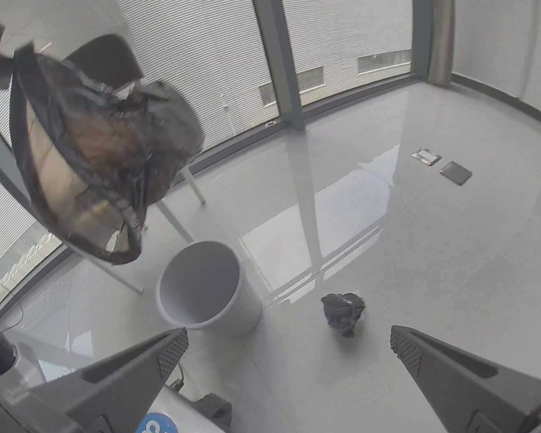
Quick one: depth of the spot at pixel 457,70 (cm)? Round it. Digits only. 137
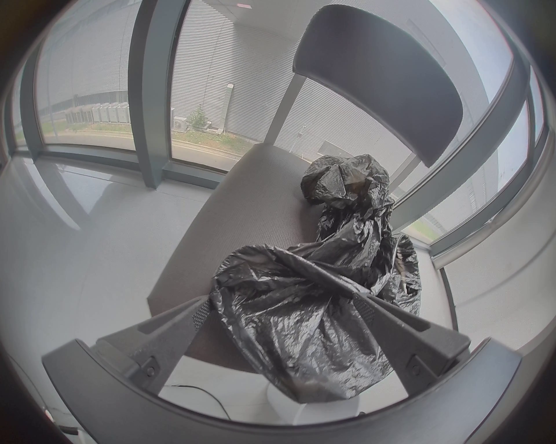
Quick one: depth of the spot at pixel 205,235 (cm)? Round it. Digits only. 14
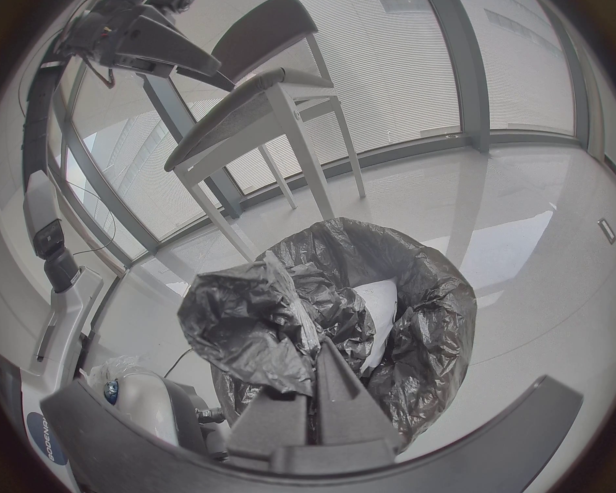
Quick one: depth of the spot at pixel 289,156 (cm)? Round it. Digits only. 89
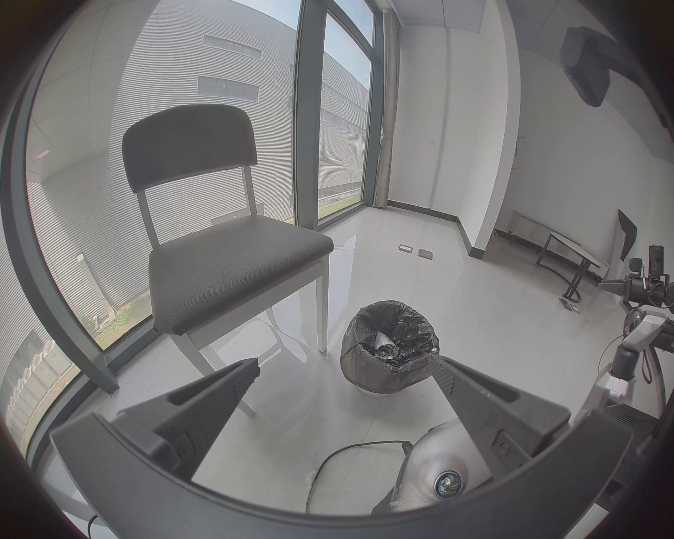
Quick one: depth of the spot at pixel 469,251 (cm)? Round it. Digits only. 144
